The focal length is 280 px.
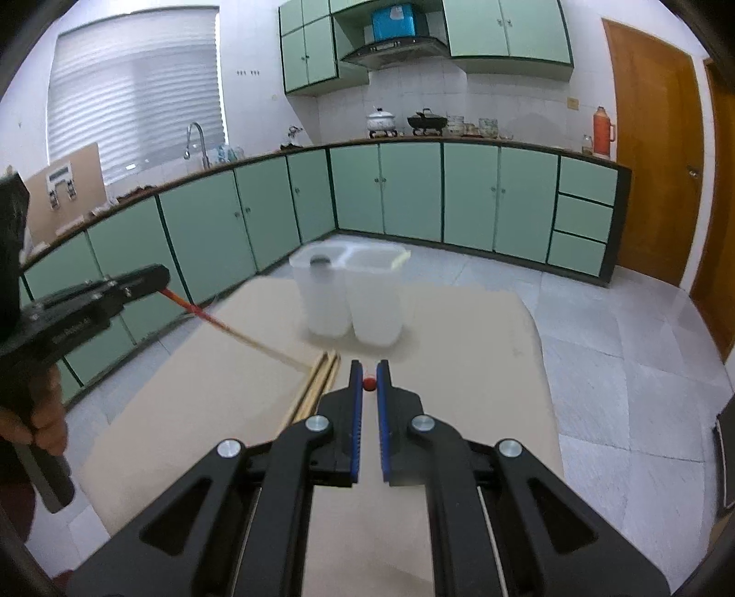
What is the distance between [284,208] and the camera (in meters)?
1.79

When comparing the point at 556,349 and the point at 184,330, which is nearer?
the point at 556,349

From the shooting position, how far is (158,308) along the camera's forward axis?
122.7cm

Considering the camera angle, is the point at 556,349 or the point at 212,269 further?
the point at 212,269

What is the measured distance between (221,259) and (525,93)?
7.720 feet

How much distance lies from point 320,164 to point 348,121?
741mm

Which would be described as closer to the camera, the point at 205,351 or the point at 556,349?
the point at 205,351

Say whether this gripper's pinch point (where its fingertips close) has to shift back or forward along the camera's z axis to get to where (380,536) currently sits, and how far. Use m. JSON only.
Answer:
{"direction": "forward", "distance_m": 0.047}

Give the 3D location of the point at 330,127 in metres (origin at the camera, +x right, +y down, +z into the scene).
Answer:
(-0.381, -1.726, 2.414)

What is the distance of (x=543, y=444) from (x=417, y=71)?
2.50 metres

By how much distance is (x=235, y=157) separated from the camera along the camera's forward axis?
5.861 ft

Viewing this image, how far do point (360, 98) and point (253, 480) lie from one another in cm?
277.2

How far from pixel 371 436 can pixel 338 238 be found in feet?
6.93

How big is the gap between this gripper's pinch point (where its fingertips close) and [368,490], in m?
0.16

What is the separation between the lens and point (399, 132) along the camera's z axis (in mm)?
2092

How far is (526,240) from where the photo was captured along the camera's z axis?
4.978 feet

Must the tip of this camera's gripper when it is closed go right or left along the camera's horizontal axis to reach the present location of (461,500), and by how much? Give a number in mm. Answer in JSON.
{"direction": "right", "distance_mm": 18}

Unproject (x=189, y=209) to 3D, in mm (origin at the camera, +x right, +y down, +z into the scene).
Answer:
(-964, -493, 1232)

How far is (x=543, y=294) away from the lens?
1.34m

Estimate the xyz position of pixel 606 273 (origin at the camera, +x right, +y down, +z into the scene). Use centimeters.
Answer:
(145.9, -16.7, 126.9)

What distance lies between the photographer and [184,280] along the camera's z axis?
4.367ft

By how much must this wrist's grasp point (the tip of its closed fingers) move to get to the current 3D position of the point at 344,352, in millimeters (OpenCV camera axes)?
(-35, 34, 255)

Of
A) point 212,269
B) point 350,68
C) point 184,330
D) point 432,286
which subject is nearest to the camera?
point 432,286

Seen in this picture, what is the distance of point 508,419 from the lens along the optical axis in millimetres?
263

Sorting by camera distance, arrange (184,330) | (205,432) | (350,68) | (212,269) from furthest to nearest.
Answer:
(350,68)
(212,269)
(184,330)
(205,432)

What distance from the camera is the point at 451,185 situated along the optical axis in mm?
1627

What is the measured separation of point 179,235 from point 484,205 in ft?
5.84
